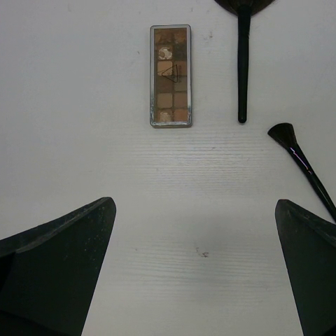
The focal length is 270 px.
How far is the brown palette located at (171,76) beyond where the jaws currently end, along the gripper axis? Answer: about 23 cm
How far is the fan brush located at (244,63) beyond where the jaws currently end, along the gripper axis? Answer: about 23 cm
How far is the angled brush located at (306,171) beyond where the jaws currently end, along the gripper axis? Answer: about 13 cm
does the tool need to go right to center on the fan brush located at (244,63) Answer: yes
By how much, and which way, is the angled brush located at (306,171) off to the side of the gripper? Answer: 13 cm right
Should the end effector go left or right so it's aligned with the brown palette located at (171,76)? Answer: left
